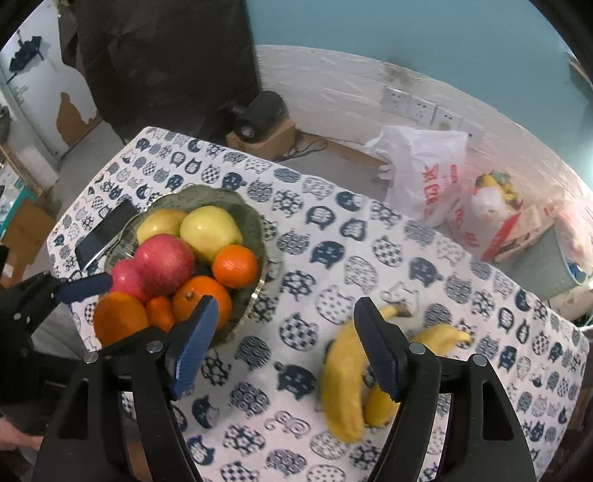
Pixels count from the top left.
- the point at (351, 285) camera distance (centimetres): 25
- d(the point at (132, 93), the bowl near (253, 219)) (centimetres): 62
- the bowl near (253, 219) depth (from camera) (centimetres): 26
- foreground pick, the worktop near (334, 231) vs the bananas near (343, 380): bananas
- distance camera to the point at (132, 93) (centimetres): 46
- sensor-to-point at (339, 341) distance (centimetres): 20
